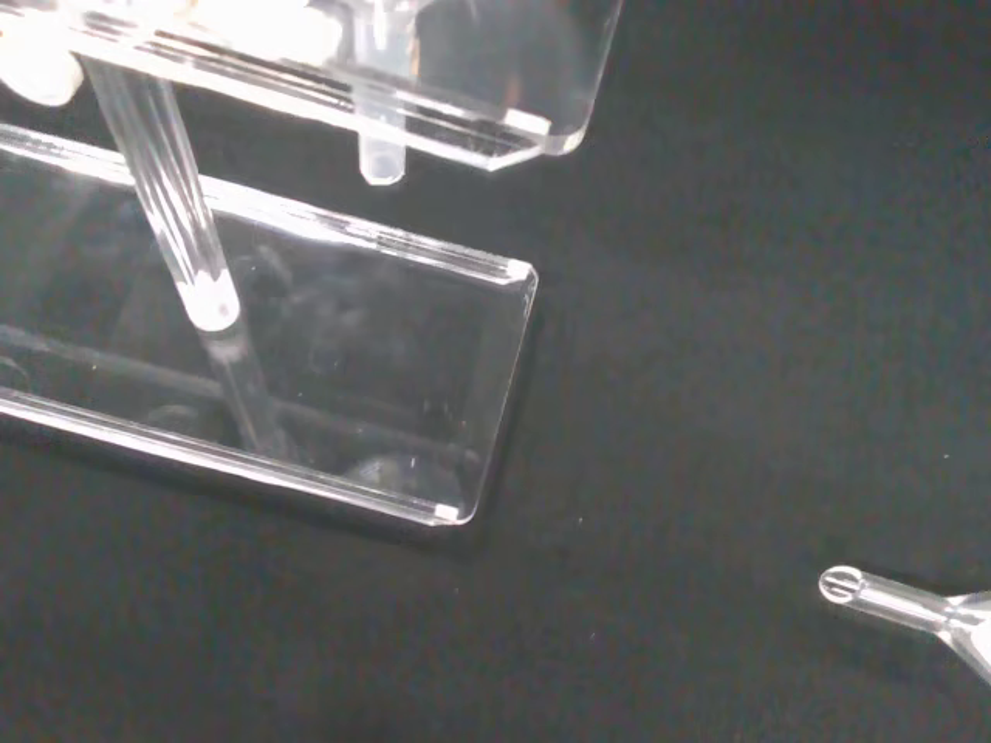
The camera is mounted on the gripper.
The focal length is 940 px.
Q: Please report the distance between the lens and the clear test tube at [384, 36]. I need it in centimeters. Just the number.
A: 14.4
